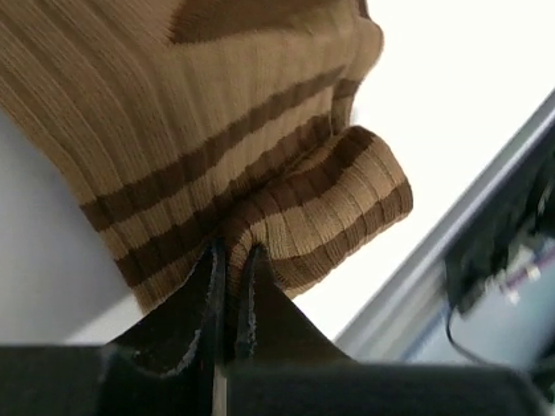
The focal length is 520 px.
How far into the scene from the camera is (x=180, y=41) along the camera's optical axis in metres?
0.107

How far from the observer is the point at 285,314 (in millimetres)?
94

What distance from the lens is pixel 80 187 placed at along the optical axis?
0.110 meters

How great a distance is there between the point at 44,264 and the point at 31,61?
0.168ft

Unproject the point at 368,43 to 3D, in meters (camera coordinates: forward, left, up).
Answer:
(0.142, -0.025, 0.045)

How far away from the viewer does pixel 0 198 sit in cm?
10.8

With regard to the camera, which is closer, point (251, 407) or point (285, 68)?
point (251, 407)

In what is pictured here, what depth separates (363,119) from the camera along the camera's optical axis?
0.187m

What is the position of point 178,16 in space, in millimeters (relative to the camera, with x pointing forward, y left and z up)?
(105, 20, 39)

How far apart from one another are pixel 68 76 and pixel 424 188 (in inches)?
7.26

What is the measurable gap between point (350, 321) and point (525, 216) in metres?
0.151

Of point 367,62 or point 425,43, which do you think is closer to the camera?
point 367,62

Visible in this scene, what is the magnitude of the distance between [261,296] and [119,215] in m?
0.041

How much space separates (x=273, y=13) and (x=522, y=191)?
24.3 centimetres

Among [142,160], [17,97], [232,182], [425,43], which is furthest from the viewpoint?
[425,43]

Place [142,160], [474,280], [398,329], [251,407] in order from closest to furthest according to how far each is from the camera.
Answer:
[251,407]
[142,160]
[398,329]
[474,280]

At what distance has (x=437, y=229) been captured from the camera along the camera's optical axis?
0.916 ft

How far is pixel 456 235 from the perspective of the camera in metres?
0.288

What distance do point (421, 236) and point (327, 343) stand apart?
0.195m

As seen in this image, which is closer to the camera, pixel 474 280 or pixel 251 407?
pixel 251 407

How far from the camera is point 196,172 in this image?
0.127 m

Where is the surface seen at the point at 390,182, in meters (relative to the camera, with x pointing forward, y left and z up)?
(0.151, -0.032, 0.008)

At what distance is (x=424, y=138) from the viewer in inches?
8.85
